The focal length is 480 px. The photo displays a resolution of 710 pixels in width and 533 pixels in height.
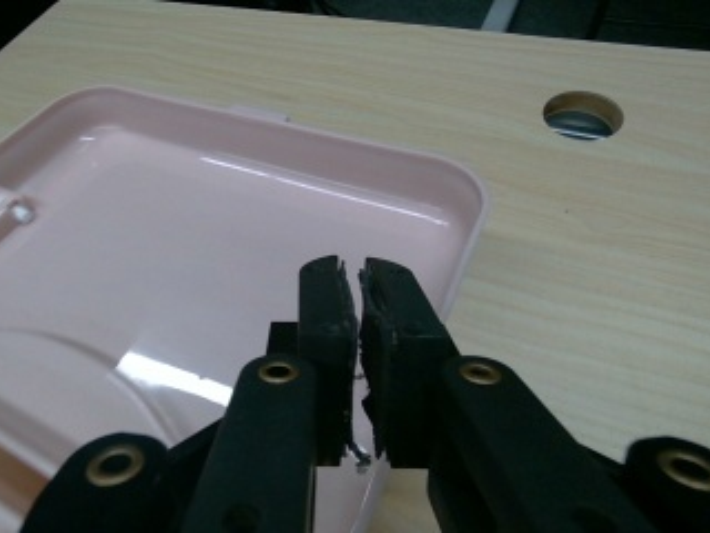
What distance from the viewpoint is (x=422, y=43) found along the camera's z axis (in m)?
0.401

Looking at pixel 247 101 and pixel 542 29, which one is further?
pixel 542 29

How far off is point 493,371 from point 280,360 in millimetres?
32

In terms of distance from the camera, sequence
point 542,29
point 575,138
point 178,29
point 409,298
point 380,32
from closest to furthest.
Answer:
point 409,298 < point 575,138 < point 380,32 < point 178,29 < point 542,29

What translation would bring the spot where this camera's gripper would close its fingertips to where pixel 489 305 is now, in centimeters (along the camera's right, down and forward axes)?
(7.4, 1.5, 15.6)

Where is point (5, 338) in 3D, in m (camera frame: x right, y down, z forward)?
(-0.147, 0.031, 0.189)

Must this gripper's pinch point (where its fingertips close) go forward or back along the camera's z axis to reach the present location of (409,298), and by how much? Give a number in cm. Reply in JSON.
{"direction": "back", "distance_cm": 2.4}

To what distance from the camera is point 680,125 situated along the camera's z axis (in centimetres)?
32.9

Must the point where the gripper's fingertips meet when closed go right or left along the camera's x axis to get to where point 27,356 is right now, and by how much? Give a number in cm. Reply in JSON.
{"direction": "left", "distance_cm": 13.4}

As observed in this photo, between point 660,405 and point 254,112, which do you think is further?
point 254,112

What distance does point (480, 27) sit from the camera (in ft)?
4.659

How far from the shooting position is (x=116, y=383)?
7.43 inches

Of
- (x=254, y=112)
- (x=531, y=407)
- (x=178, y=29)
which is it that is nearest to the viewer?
(x=531, y=407)

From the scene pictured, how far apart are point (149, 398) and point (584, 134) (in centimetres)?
31.5

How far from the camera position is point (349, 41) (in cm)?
41.2

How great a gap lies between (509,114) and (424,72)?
77 millimetres

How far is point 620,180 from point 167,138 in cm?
26.7

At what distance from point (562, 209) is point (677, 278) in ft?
0.225

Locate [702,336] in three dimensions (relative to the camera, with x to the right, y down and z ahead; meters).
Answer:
(0.169, 0.034, 0.252)

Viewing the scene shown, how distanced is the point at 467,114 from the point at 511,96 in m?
0.036

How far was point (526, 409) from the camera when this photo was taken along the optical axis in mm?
66

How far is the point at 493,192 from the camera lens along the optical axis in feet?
1.021

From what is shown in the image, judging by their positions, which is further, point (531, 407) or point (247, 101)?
point (247, 101)

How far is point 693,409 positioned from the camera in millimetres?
234

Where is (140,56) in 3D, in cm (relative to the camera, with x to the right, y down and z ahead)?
(-19.9, -19.5, 43.0)

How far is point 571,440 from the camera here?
0.196 feet

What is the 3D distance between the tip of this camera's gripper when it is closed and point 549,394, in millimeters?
169
